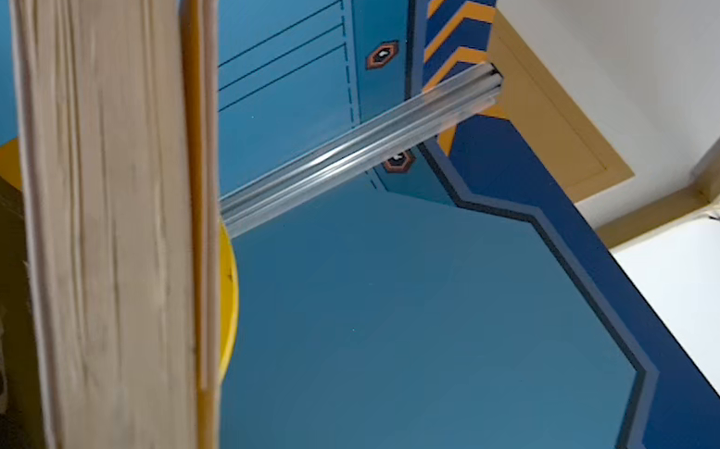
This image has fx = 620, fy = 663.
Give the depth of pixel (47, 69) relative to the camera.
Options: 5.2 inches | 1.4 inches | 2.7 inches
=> 2.7 inches
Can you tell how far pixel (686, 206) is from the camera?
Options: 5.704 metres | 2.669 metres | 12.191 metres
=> 2.669 metres
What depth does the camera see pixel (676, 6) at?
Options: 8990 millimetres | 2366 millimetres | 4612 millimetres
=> 2366 millimetres
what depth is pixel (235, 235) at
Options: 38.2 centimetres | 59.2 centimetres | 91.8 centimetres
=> 91.8 centimetres
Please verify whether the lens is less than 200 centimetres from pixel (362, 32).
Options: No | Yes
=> Yes
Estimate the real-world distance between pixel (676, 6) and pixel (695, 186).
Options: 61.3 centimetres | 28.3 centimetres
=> 61.3 centimetres
